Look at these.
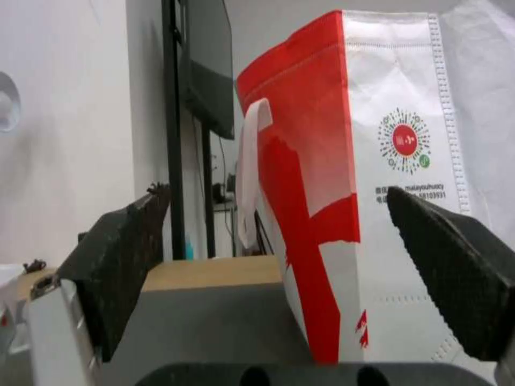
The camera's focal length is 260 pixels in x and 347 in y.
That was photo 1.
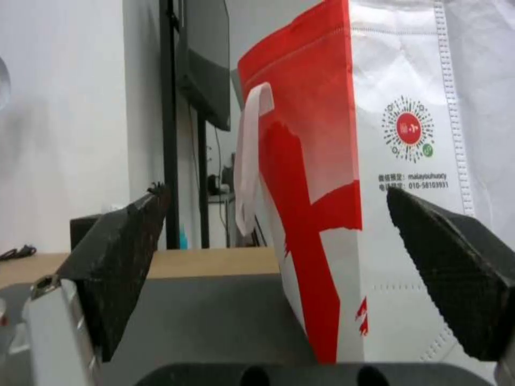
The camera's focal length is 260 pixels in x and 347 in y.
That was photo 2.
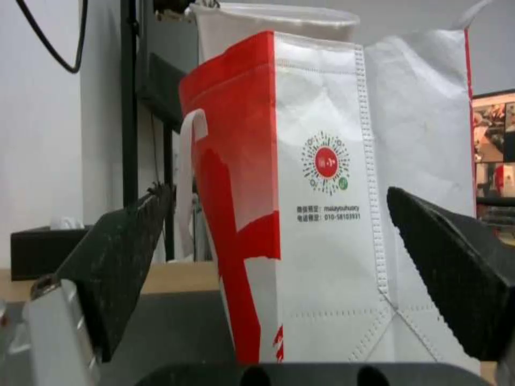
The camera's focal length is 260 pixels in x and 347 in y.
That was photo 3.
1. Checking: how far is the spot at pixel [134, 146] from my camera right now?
I'd estimate 95.9 cm.
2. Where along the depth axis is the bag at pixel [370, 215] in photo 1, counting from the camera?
Close to 22.0 cm.
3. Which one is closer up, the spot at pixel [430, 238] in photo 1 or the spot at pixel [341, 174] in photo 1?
Looks like the spot at pixel [430, 238] in photo 1.
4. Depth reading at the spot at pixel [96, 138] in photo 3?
Approximately 90.1 cm.
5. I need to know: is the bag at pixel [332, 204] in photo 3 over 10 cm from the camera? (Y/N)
Y
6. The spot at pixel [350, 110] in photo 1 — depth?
About 23.1 cm from the camera.
